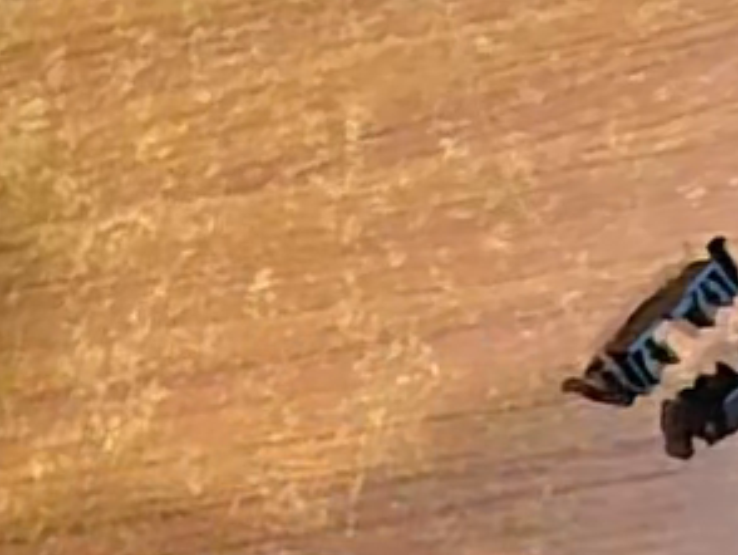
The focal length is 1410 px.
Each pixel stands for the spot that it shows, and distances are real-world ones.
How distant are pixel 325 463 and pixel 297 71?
0.086 meters

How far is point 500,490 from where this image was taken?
0.253 meters

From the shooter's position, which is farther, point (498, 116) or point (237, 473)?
point (498, 116)

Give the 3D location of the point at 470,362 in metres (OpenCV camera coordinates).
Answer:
(0.019, 0.016, 0.264)

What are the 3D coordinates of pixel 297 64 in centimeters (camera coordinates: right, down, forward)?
(-1.5, -4.5, 29.4)

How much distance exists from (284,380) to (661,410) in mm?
69

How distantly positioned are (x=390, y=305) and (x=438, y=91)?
4.9cm

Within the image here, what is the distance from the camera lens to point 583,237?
0.276 m

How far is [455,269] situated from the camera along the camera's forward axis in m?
0.273

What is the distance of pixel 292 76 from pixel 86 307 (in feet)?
0.214

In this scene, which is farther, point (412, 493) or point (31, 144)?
point (31, 144)

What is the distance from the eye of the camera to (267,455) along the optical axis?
0.843 ft

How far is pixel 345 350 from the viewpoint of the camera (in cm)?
26.6

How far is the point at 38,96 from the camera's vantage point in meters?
0.291

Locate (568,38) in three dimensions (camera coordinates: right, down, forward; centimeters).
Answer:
(4.2, -5.0, 29.6)

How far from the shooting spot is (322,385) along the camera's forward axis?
0.263m

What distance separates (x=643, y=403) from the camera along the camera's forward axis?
10.23 inches

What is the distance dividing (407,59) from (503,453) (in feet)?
0.289

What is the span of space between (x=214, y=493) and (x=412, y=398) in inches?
1.59

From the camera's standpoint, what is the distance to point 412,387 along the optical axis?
0.262 metres
